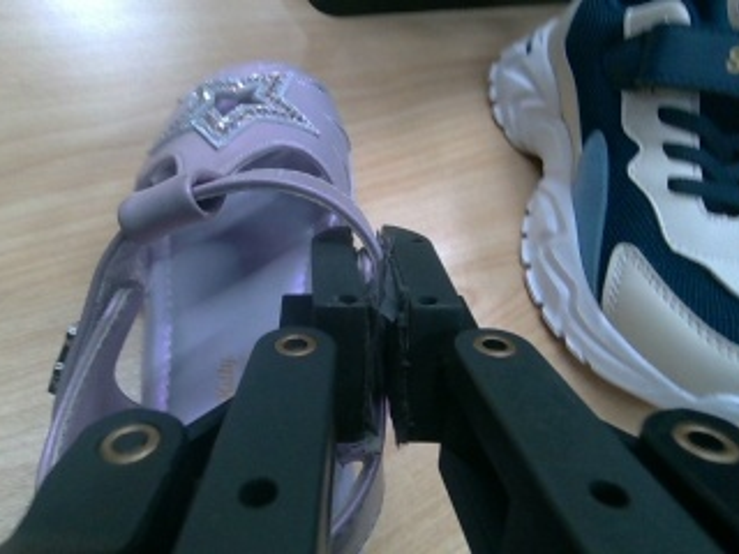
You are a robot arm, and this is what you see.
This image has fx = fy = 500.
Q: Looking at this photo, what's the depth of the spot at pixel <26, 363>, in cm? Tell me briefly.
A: Depth: 13.5 centimeters.
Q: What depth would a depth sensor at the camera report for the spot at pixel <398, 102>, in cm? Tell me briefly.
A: 25.9 centimeters from the camera.
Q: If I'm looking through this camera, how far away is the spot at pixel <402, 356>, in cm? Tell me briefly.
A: Somewhere near 8.6 centimeters.
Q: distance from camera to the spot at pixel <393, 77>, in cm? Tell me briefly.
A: 27.1 centimeters.
